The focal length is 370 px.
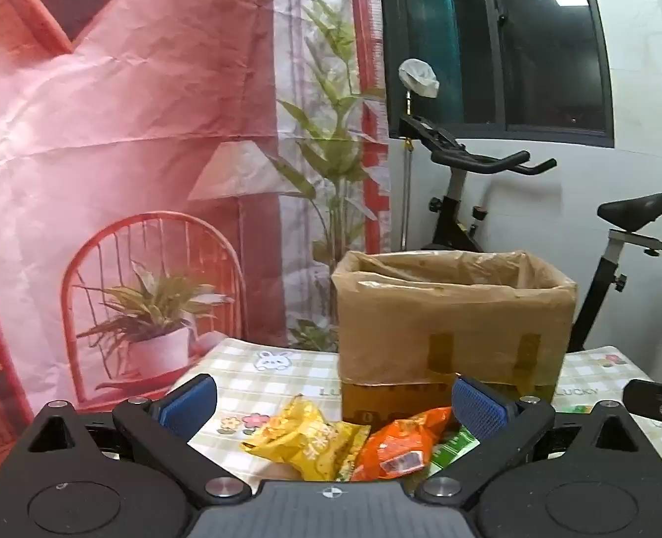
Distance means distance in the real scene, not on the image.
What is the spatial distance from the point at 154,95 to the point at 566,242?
4.424ft

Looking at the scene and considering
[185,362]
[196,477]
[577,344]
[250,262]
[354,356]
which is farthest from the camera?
[577,344]

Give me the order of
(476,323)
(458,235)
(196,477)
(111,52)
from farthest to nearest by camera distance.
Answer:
(458,235), (111,52), (476,323), (196,477)

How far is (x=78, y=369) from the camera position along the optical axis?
56.8 cm

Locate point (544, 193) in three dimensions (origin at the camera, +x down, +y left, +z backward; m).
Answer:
(-0.295, -0.796, -1.200)

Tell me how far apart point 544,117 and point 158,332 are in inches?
60.21

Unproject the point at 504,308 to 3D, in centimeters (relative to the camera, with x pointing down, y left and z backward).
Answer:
(4.2, -19.6, -38.3)

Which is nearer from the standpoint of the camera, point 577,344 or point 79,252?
point 79,252

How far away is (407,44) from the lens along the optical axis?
1580mm

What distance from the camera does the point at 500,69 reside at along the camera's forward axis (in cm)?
129.4

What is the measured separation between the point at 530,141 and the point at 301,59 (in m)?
0.918

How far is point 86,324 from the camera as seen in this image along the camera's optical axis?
0.573 m

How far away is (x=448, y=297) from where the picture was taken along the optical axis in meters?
0.390

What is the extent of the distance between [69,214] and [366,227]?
759mm

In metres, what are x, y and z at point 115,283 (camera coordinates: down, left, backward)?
(0.022, 0.403, -0.607)

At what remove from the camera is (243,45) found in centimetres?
68.4

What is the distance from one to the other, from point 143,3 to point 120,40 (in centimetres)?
9.5

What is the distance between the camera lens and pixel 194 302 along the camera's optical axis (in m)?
0.736

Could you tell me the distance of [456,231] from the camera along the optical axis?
1.215m

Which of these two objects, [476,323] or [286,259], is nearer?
[476,323]

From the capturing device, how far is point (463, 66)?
4.876 ft

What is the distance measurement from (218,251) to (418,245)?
1.076 meters

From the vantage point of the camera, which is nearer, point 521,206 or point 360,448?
point 360,448
